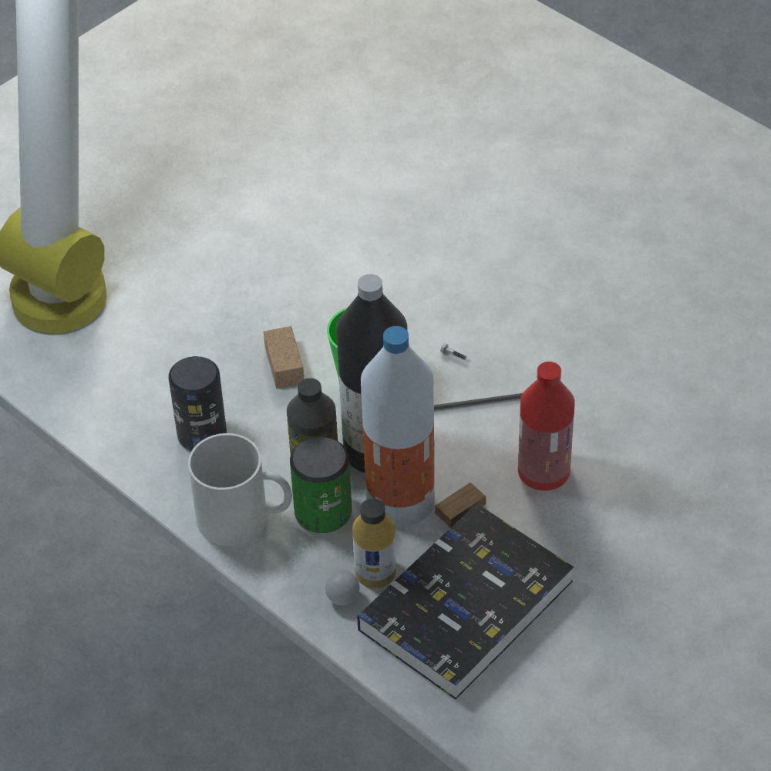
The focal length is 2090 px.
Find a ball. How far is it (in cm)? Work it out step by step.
Position in the image: (341, 587)
Opposite edges: (324, 587), (359, 587)
Size in the image = 359 - 324 = 35 px
Actual size ~ 4.3 cm
Depth = focal length * actual size / size in the image = 2090 * 4.3 / 35 = 256.8 cm
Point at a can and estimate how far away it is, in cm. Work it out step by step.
Position in the image: (321, 484)
Opposite edges: (317, 437), (324, 532)
Size in the image = sqrt((324 - 317)**2 + (532 - 437)**2) = 95 px
Actual size ~ 12.5 cm
Depth = focal length * actual size / size in the image = 2090 * 12.5 / 95 = 275.0 cm
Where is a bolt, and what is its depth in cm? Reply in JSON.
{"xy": [450, 351], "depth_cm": 285.3}
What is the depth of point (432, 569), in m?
2.582
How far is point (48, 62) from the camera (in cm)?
264.3
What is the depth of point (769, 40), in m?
4.738
